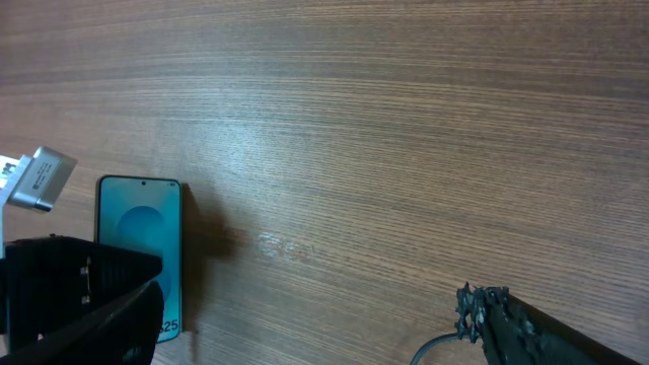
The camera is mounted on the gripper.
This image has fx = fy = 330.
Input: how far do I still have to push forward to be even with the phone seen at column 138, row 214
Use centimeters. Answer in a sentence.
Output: Looking down the gripper's axis, the fingertips are behind the phone seen at column 138, row 214 by 16.8 cm.
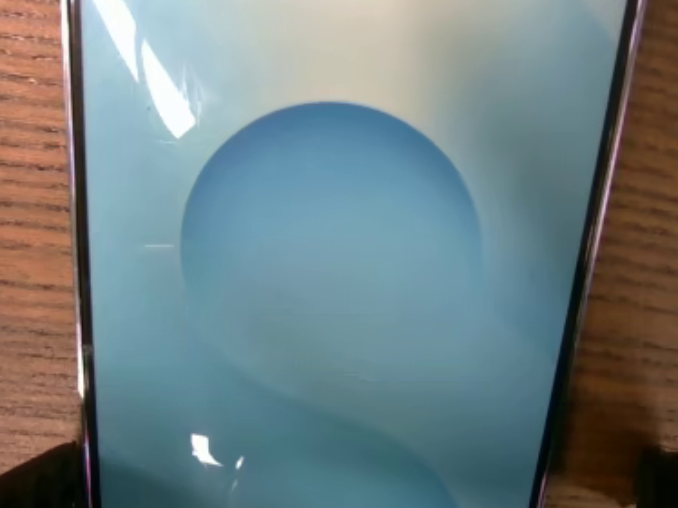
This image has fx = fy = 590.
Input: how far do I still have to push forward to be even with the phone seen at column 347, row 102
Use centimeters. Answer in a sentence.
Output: Looking down the gripper's axis, the fingertips are behind the phone seen at column 347, row 102 by 1.1 cm.
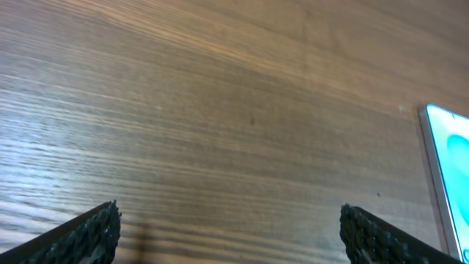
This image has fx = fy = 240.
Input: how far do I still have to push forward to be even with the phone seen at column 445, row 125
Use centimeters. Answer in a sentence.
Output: Looking down the gripper's axis, the fingertips are behind the phone seen at column 445, row 125 by 13.4 cm.
